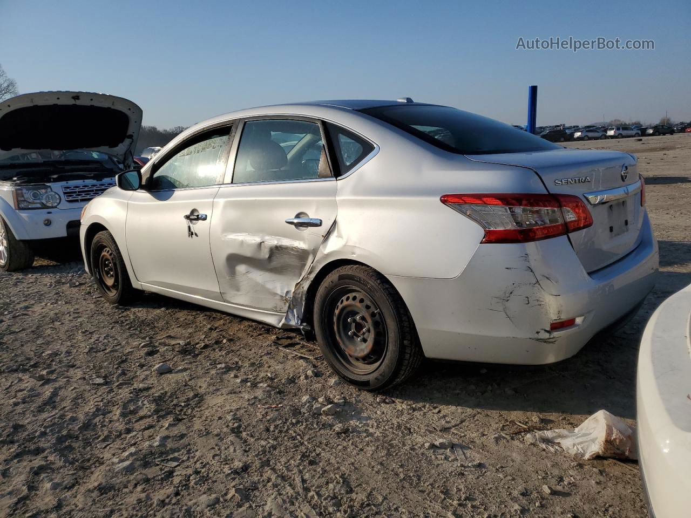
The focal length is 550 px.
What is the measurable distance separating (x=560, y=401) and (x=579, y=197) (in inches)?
43.4

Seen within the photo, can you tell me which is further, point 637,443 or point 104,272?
point 104,272

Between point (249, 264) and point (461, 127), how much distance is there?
156cm

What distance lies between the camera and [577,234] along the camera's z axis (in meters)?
2.52

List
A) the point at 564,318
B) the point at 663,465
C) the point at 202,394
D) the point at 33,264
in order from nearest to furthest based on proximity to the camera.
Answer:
the point at 663,465, the point at 564,318, the point at 202,394, the point at 33,264

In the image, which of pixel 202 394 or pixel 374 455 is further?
pixel 202 394

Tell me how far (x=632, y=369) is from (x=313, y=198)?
210 cm

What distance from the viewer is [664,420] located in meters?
1.45

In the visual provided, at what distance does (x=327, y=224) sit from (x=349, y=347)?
2.31ft

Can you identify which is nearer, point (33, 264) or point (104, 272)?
point (104, 272)

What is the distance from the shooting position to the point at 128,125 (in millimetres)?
7777

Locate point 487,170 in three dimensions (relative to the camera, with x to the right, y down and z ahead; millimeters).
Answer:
(659, -413, 2578)

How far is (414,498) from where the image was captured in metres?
2.20

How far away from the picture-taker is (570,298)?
245cm

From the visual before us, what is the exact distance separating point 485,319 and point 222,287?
1931 millimetres

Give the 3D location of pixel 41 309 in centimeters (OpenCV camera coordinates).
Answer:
(-278, 47, 507)

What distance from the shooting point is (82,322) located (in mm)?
4621

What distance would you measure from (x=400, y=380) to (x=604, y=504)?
1.13 m

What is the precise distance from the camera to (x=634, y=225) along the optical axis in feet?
9.88

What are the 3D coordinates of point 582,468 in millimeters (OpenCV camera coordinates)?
(1001, 885, 2338)

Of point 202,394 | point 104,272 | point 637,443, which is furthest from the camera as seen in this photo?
point 104,272

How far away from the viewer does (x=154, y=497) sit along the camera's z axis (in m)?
2.25

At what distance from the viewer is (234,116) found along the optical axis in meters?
3.85
